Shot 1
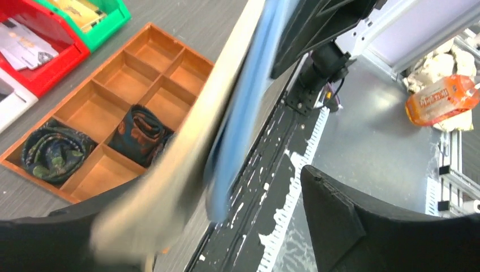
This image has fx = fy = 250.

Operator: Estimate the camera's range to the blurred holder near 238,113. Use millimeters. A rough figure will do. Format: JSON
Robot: {"estimate_mm": 84}
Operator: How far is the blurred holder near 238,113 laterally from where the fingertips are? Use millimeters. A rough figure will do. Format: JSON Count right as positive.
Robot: {"right_mm": 2}
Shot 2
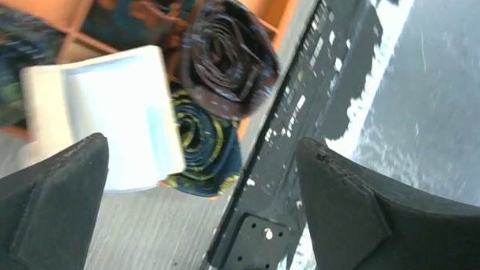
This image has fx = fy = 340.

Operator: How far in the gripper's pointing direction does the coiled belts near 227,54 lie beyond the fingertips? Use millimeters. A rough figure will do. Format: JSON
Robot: {"estimate_mm": 160}
